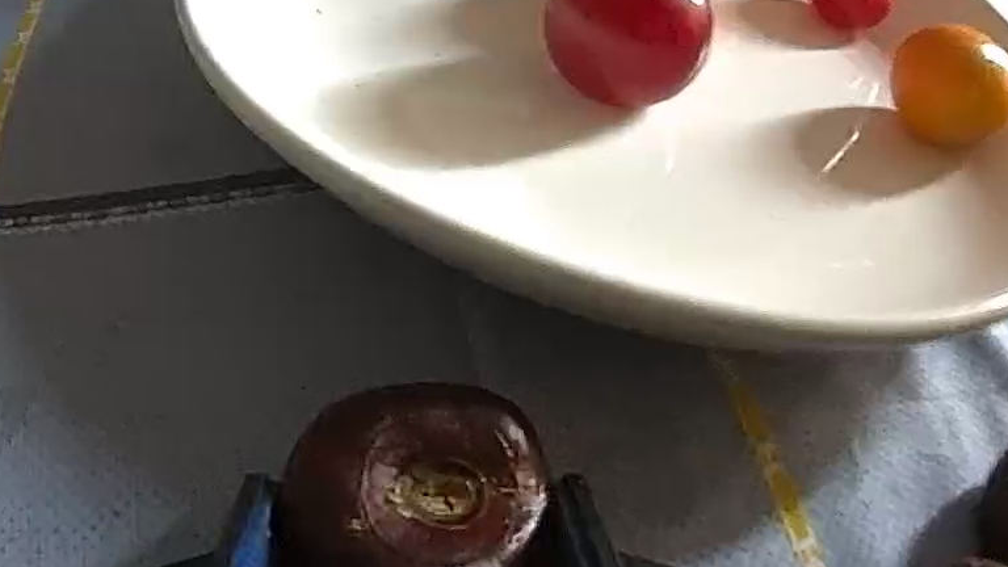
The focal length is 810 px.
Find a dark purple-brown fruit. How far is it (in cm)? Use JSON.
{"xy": [412, 492], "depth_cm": 11.3}
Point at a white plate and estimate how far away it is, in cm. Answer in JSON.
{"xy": [763, 209], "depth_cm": 17.5}
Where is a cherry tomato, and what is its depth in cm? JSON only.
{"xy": [624, 25], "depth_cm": 17.2}
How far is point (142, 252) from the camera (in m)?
0.17
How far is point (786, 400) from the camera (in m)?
0.15
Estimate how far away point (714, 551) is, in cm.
13.0
